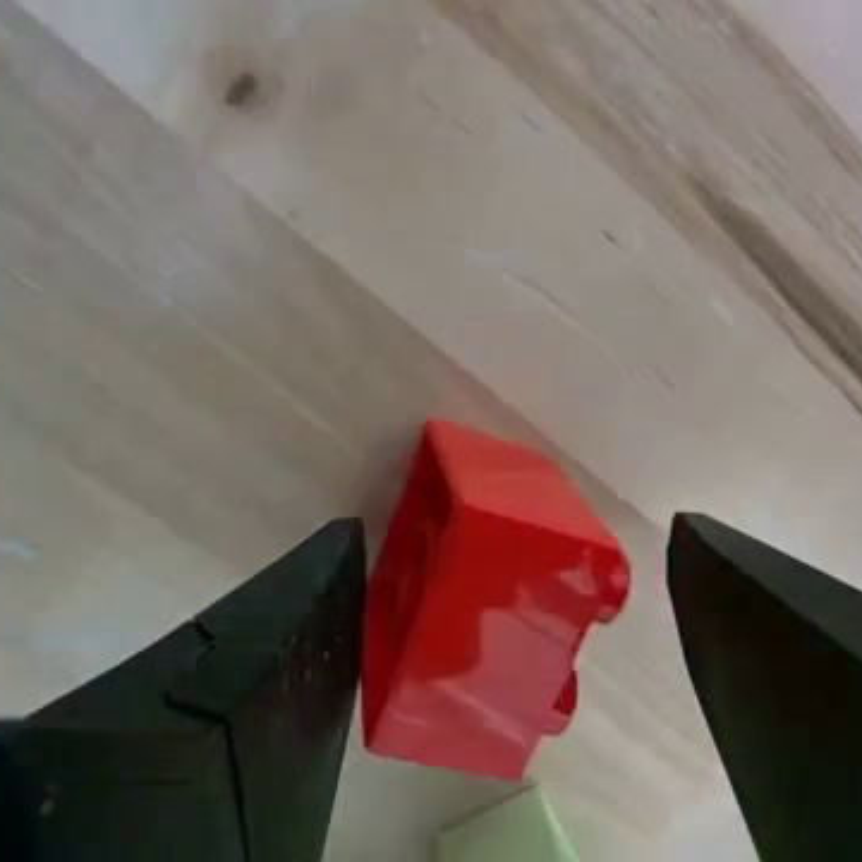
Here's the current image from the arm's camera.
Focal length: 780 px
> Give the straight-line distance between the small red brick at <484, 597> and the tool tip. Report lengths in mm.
Approx. 28 millimeters.
